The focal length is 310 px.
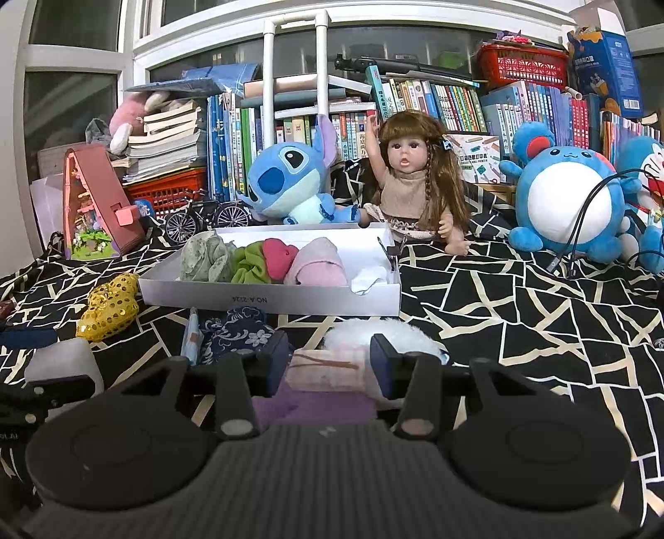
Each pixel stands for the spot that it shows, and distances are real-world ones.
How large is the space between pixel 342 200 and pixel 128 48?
889 millimetres

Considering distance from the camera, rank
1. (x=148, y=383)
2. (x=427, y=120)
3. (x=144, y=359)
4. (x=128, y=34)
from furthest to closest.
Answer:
(x=128, y=34) → (x=427, y=120) → (x=144, y=359) → (x=148, y=383)

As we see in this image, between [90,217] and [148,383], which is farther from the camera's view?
[90,217]

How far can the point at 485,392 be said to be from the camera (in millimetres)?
65

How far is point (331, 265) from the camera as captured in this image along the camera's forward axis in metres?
0.312

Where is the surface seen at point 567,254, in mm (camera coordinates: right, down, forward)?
(390, -15, 393)

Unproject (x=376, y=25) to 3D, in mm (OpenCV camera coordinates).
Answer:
(128, -633, 635)

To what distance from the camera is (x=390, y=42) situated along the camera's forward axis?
70.4 centimetres

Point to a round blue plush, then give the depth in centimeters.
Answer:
(569, 199), 35.1 centimeters

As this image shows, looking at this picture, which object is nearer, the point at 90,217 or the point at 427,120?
the point at 427,120

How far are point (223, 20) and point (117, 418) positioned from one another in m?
0.967

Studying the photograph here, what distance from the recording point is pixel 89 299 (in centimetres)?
29.4

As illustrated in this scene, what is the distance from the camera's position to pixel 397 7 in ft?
1.879

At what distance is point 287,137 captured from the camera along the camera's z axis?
23.46 inches

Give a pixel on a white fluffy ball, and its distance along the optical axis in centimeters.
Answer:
[409,336], 19.5 centimeters

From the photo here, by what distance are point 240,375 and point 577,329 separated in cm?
31.9

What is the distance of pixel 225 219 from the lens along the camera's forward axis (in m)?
0.590

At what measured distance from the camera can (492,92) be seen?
549 millimetres

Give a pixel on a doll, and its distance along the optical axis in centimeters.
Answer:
[410,182], 48.0 centimeters

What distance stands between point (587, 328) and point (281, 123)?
24.41 inches

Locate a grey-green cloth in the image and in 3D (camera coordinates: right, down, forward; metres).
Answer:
(203, 261), at (-0.147, -0.004, 0.349)

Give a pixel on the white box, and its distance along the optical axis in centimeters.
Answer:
(270, 297), 30.3 centimeters
